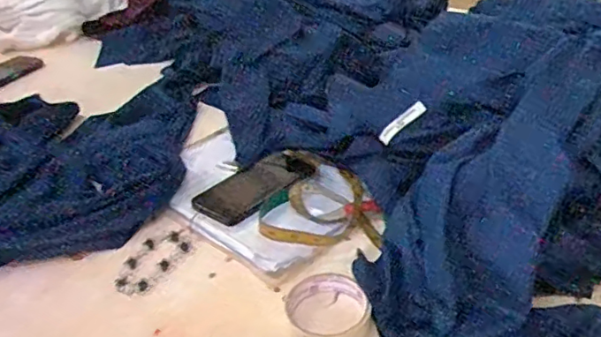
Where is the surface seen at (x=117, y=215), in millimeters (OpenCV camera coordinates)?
(-301, 78, 910)

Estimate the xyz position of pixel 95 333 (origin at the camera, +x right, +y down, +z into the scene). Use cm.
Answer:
(-20.4, 16.5, 55.1)

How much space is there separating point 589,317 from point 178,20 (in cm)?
94.9

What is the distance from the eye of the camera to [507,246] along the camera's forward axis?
0.536 meters

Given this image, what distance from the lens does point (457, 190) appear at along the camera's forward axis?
22.58 inches

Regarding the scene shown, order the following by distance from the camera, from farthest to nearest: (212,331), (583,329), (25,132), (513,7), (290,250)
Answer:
(25,132), (513,7), (290,250), (212,331), (583,329)

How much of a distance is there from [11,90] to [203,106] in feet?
1.399

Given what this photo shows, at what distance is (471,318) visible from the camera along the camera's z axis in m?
0.513

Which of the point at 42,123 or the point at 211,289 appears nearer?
the point at 211,289

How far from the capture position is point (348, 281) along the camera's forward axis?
1.895ft

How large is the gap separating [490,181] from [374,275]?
0.152 meters

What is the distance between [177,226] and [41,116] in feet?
1.284

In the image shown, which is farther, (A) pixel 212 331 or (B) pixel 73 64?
(B) pixel 73 64

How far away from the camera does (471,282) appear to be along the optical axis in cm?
53.3

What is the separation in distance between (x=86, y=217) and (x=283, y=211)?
38.8 cm

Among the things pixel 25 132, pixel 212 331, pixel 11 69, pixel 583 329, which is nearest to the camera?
pixel 583 329

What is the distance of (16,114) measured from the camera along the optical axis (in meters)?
0.926

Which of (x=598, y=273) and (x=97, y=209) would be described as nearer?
(x=598, y=273)

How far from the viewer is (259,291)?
1.922ft

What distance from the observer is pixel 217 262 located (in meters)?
0.633

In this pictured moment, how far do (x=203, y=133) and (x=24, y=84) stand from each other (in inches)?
17.98

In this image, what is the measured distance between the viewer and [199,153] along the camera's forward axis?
0.806 meters

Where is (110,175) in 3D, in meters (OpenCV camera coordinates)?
(-0.310, 0.011, 0.902)
